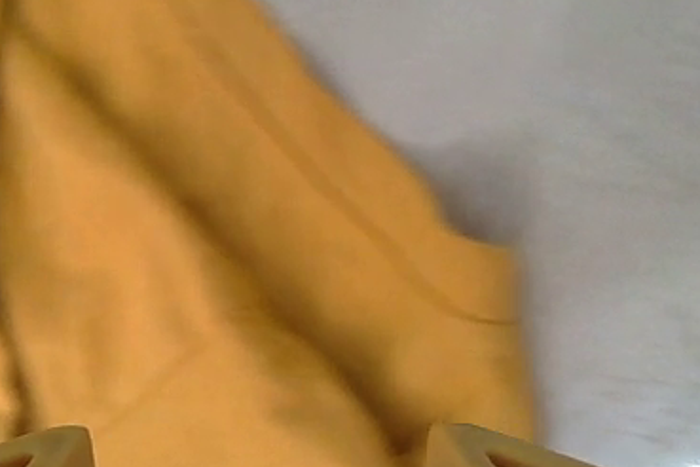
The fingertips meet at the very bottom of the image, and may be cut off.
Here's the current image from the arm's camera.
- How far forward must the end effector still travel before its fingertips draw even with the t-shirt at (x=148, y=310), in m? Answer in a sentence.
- Measured along the approach axis, the fingertips are short of the t-shirt at (x=148, y=310) by 0.084 metres.
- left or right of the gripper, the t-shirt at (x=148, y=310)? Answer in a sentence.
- Measured against the claw, the t-shirt at (x=148, y=310) lies left.
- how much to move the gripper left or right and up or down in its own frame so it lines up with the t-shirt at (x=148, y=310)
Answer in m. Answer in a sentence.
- The in-plane displacement from the gripper axis to the t-shirt at (x=148, y=310) amounts to 0.028 metres to the left and 0.038 metres down.
